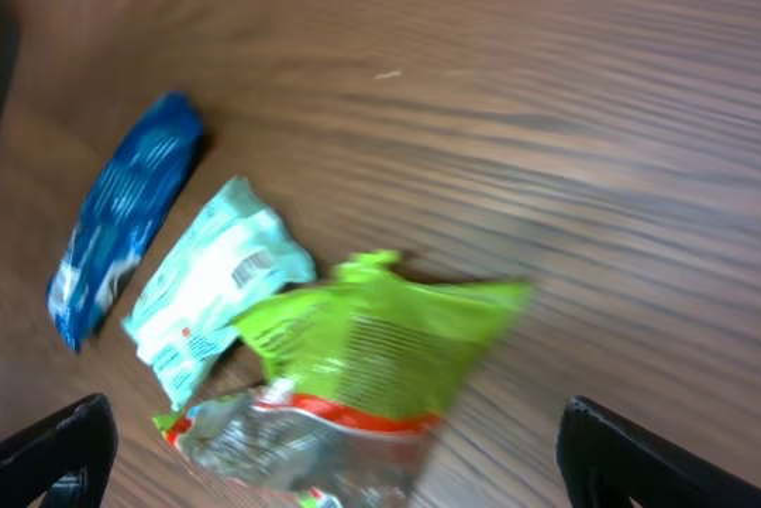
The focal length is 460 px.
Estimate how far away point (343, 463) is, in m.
0.199
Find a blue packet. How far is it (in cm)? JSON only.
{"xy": [143, 178], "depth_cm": 28.5}
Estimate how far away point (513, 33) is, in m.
0.214
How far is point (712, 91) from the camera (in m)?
0.179
